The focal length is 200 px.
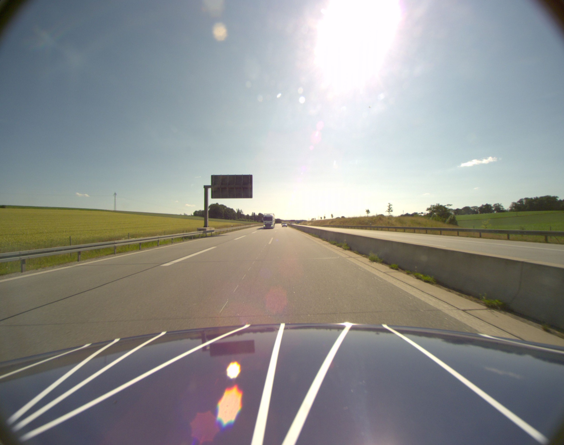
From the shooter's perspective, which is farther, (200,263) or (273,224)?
(273,224)

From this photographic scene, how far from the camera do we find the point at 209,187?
3278cm

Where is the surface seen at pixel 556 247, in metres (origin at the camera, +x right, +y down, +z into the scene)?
(15.19, 1.27, 11.02)

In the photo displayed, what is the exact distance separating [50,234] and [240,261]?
35081 mm

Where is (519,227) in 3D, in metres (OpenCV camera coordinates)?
(53.46, 0.56, 44.84)

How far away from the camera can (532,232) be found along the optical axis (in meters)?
12.9

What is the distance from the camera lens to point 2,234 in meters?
24.7

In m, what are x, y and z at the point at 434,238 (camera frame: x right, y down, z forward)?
(13.52, 1.23, 17.66)

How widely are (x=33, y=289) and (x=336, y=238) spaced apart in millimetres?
13599

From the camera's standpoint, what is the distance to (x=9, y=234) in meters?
25.2

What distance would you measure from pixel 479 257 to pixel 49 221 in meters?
87.6

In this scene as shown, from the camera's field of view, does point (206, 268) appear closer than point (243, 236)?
Yes

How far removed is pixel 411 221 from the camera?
150 ft

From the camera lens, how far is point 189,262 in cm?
882

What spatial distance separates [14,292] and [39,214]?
111737 millimetres

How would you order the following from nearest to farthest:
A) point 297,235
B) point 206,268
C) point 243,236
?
point 206,268
point 297,235
point 243,236

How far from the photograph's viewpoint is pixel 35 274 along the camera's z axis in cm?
746

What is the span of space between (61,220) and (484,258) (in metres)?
93.2

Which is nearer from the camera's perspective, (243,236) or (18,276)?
(18,276)

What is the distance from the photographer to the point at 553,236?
468 inches

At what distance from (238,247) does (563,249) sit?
17895mm

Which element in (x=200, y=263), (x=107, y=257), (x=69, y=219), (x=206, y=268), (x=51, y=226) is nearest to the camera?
(x=206, y=268)

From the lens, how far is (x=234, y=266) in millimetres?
7819
